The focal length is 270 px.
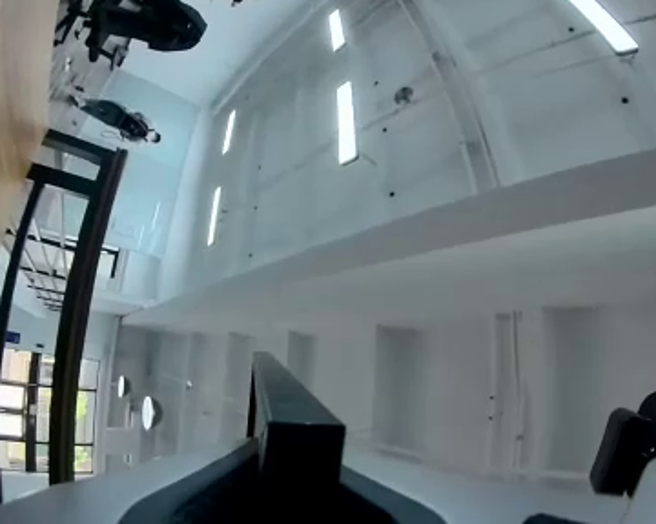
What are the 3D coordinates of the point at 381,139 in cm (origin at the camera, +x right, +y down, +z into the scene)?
(81.4, -180.1, 402.0)

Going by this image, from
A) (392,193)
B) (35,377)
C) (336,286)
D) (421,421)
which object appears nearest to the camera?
(336,286)

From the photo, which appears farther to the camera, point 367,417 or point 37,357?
point 37,357

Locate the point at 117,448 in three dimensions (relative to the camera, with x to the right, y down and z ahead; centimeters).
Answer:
(-521.3, 469.3, 469.3)

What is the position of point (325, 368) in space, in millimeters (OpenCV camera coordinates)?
(-7, 1422, 3532)

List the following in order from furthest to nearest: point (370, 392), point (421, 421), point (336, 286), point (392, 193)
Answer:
point (392, 193), point (370, 392), point (421, 421), point (336, 286)

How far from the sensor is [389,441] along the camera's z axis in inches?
100.97

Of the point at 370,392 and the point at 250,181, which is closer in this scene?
the point at 370,392

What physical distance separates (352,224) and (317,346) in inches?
70.31

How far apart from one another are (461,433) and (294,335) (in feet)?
8.44

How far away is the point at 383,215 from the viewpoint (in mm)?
3646

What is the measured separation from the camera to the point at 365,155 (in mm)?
4112

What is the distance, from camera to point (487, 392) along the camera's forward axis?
2155 mm

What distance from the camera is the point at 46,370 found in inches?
190.97

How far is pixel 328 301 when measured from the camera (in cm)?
227.0

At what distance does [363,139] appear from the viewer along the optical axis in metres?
4.28

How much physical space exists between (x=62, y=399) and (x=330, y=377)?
127.53 inches

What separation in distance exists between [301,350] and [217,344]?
7.475ft

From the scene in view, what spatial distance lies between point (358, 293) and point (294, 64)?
6.67 m

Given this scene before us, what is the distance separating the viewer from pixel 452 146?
10.513 ft

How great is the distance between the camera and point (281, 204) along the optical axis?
17.312 feet

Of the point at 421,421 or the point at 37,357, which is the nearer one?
the point at 421,421

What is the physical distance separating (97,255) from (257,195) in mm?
5545
